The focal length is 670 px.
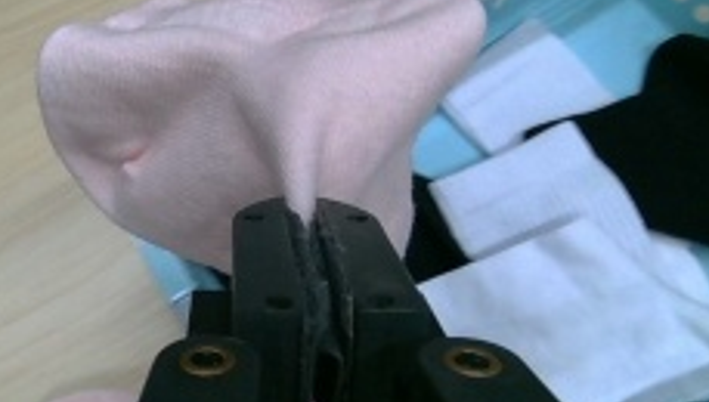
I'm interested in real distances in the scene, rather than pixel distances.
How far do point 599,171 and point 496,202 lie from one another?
0.047 metres

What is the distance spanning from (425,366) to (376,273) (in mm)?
19

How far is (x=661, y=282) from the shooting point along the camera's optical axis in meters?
0.294

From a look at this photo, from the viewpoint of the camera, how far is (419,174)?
1.065ft

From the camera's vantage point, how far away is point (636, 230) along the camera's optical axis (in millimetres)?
302

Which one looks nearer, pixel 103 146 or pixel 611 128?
pixel 103 146

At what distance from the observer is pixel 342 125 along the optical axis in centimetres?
12.8

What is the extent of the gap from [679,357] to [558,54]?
0.153 m

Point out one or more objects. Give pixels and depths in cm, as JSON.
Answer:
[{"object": "pink sock", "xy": [258, 85], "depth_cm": 12.5}]

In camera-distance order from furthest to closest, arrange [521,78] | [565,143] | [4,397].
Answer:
[521,78] → [565,143] → [4,397]

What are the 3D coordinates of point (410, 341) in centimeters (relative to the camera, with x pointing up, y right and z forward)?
(-1.7, 0.6, 8.2)

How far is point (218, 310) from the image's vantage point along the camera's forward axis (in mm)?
91

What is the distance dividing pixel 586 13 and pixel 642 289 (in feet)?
0.505

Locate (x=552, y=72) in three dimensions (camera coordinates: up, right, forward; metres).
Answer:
(0.062, 0.094, 0.350)

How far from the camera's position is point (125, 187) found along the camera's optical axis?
6.27 inches

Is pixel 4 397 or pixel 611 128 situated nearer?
pixel 4 397

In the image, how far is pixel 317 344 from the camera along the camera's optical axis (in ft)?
0.283

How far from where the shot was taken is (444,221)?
30.1cm
